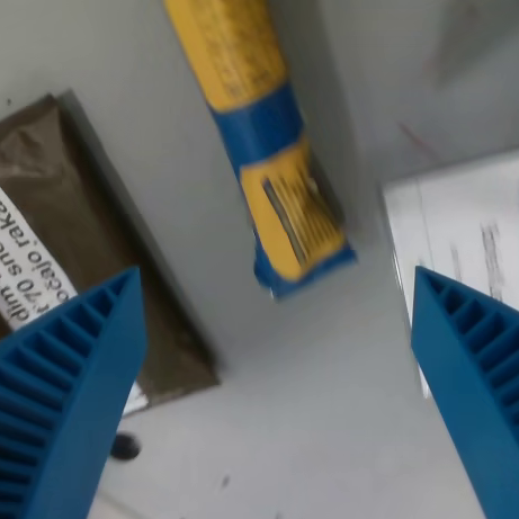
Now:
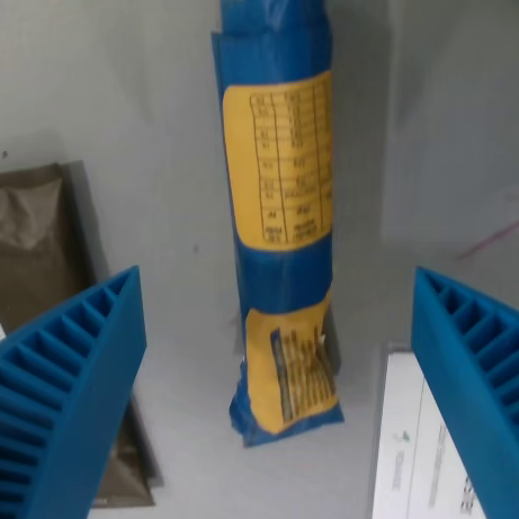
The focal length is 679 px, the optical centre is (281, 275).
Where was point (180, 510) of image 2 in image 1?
[248, 387]
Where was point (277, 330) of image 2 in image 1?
[266, 178]
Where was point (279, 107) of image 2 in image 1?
out of view
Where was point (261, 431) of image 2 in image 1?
[284, 281]
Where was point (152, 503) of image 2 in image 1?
[218, 382]
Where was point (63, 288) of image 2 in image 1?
[86, 202]
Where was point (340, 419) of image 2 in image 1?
[353, 256]
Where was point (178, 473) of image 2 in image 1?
[236, 353]
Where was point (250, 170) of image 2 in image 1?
[197, 37]
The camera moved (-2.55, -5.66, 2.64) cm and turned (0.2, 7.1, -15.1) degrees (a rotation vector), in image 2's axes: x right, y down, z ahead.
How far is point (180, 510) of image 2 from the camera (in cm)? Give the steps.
Match in image 1: (248, 387)
Lens distortion: small
Without the rotation = (248, 387) rotated by (-0.2, -7.1, 15.1) degrees = (135, 367)
Disparity in y = 367 − 510 = -143 px
Pixels from centre = 367 − 275 = 92 px
Depth = (focal length × move down − pixels from centre × move ahead) ÷ disparity = (679 × (-5.66) − 92 × 2.64) ÷ (-143) = (-3843.14 − 242.88) ÷ (-143) = -4086.02 ÷ (-143) = 28.6 cm
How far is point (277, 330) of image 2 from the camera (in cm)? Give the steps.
Match in image 1: (266, 178)
Lens distortion: small
Without the rotation = (266, 178) rotated by (-0.2, -7.1, 15.1) degrees = (208, 168)
Disparity in y = 168 − 330 = -162 px
Pixels from centre = 168 − 275 = -107 px
Depth = (focal length × move down − pixels from centre × move ahead) ÷ disparity = (679 × (-5.66) − (-107) × 2.64) ÷ (-162) = (-3843.14 − (-282.48)) ÷ (-162) = -3560.66 ÷ (-162) = 22.0 cm
